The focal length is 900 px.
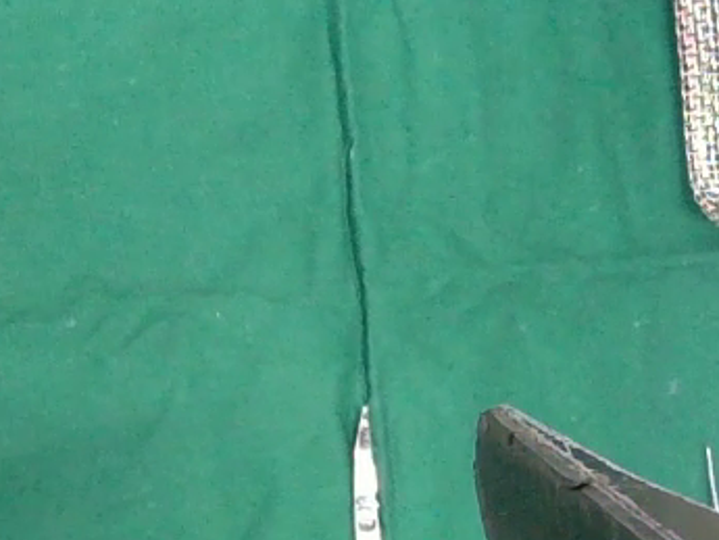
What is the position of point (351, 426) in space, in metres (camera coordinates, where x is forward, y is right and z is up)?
(0.374, -0.004, -0.065)

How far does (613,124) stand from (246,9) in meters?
0.20

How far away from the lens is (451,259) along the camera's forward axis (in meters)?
0.41

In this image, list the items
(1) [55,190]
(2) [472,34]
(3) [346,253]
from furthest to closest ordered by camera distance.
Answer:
(2) [472,34], (3) [346,253], (1) [55,190]

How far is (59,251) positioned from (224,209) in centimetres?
6.7

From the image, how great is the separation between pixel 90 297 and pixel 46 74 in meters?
0.08

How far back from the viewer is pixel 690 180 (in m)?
0.49

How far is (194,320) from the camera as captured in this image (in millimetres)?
339

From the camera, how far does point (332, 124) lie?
1.238 feet

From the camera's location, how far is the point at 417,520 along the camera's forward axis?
389 mm

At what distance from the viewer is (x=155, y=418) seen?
0.33m

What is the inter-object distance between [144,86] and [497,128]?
0.549 ft

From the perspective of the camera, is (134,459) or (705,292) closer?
(134,459)

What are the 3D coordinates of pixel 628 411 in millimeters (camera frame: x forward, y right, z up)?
(460, 130, -70)

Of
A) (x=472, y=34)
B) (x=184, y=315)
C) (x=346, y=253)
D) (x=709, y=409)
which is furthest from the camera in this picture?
(x=709, y=409)

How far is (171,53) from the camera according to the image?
0.34m

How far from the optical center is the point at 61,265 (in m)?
0.31

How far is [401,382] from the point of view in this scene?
0.39m

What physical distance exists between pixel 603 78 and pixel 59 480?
319mm

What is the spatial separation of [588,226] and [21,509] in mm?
291

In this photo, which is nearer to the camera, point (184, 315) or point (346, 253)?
point (184, 315)

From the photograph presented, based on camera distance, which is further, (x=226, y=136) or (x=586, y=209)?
(x=586, y=209)

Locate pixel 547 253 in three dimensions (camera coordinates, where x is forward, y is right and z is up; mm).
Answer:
(436, 85, 7)
